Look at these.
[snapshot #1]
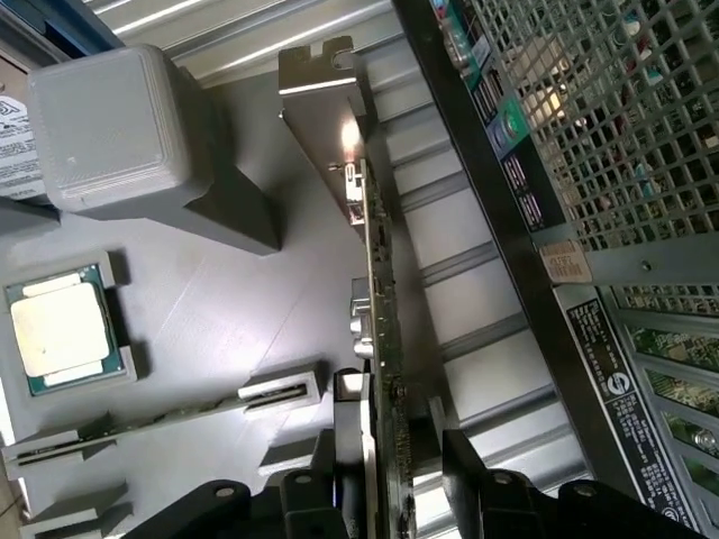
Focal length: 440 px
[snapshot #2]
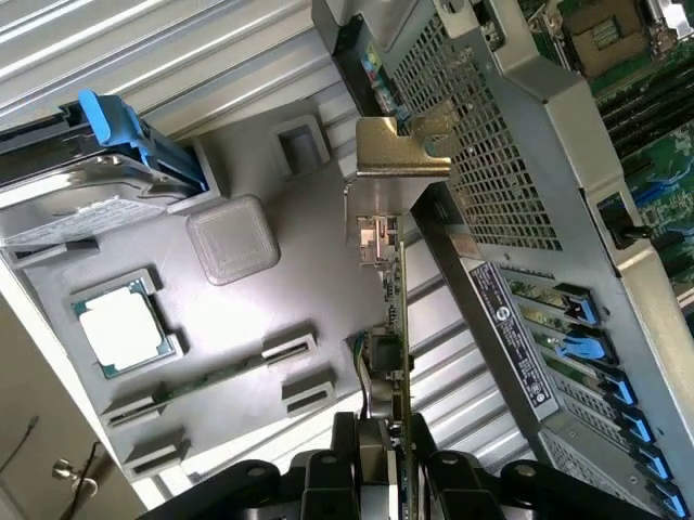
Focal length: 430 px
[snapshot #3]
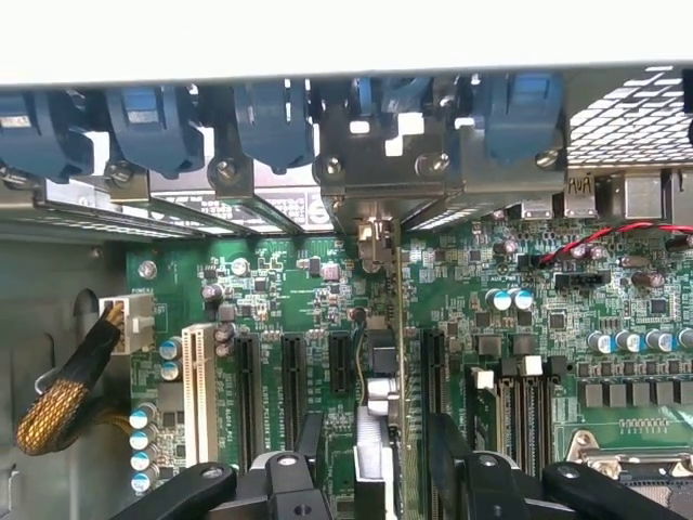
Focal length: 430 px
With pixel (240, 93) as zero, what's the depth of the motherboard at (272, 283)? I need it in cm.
~12.3 centimeters.
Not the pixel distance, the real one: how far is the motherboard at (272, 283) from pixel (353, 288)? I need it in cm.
~3.6 centimeters.
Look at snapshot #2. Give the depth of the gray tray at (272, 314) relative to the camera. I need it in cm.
~30.2 centimeters.
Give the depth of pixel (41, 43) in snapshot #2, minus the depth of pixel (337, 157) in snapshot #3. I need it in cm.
19.3 centimeters.
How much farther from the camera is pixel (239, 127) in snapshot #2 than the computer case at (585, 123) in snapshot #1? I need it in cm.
15.4 centimeters.
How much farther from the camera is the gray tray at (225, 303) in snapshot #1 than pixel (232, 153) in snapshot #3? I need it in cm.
14.0 centimeters.
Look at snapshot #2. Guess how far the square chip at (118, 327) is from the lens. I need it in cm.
~27.4 centimeters.
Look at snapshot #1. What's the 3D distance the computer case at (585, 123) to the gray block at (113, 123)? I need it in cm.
~12.8 centimeters.
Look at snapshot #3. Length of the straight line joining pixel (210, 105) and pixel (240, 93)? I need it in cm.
~1.3 centimeters.
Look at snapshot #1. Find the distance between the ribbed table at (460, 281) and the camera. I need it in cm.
~22.5 centimeters.
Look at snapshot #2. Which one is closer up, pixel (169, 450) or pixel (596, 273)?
Pixel (596, 273).
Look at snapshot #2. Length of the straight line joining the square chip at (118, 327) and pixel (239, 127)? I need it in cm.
~15.4 centimeters.
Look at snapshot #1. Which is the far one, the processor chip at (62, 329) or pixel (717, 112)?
The processor chip at (62, 329).
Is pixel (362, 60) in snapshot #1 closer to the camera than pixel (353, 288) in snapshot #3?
No.
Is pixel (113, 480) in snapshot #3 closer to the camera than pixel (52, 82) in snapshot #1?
No.
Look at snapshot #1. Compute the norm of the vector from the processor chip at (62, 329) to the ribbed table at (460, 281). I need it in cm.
~19.5 centimeters.
